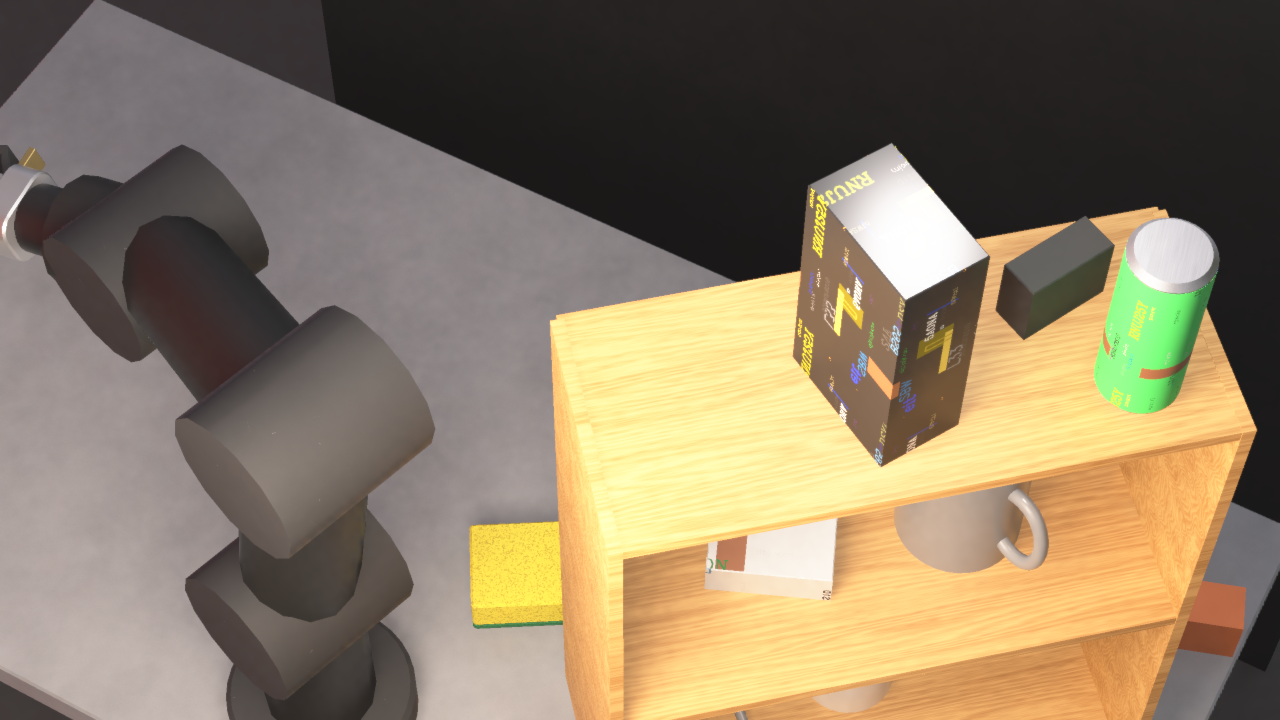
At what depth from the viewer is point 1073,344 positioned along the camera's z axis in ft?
5.414

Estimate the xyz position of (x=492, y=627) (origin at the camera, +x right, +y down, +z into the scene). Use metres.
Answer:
(-0.114, 0.206, 2.074)

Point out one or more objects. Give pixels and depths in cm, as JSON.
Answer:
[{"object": "box", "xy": [887, 303], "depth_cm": 147.9}]

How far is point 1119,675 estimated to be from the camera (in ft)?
6.465

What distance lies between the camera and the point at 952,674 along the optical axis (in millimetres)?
2046

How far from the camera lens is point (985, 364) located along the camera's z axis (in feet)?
5.387

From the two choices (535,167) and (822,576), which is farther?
(535,167)

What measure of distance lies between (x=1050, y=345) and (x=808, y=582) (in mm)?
257

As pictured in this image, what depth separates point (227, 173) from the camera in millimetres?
2320

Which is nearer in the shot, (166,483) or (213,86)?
(166,483)

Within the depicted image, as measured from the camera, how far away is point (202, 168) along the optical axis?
1.892 m

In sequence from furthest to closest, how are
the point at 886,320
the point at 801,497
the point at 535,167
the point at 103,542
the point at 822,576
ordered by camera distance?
the point at 535,167, the point at 103,542, the point at 822,576, the point at 801,497, the point at 886,320

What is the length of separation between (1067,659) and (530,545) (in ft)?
1.376

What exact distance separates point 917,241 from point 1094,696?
67.0 centimetres

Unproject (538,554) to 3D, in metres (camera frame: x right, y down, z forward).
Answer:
(-0.078, 0.149, 2.071)

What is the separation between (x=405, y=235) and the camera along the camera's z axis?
2284 mm

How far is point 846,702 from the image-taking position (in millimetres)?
2013

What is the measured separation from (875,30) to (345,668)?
2.830 feet
